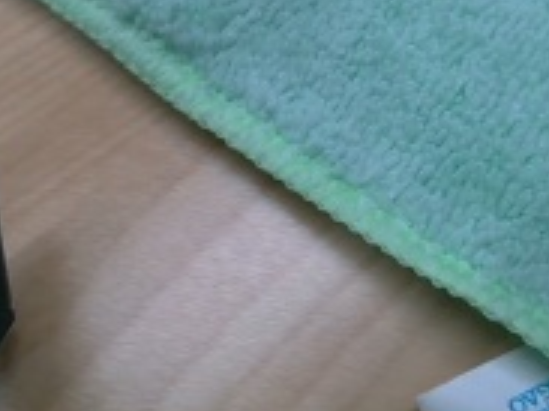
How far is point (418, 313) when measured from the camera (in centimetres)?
9.8

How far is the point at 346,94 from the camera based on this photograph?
100mm

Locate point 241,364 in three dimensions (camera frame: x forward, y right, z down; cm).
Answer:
(9.6, -0.5, 2.3)

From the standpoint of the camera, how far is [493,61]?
0.102 metres

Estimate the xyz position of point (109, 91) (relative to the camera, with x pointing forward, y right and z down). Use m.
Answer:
(0.113, -0.029, -0.020)

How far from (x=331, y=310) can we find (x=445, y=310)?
17 millimetres

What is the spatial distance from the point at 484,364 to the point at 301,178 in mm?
38

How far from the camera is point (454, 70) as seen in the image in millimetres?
101

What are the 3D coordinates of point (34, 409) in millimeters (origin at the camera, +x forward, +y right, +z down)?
(94, -35, 29)

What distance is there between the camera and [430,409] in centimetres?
9.3

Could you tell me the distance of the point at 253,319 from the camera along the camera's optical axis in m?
0.098

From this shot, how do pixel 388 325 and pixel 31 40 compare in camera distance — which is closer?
pixel 388 325

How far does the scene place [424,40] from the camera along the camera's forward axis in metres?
0.104

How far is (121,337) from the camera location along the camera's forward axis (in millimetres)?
98

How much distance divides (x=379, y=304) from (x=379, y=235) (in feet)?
0.036

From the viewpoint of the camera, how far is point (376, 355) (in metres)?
0.096

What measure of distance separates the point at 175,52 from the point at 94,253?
38mm

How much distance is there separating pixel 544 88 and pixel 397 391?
51 millimetres

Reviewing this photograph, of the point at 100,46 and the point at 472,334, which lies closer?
the point at 472,334

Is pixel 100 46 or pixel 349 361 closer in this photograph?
pixel 349 361
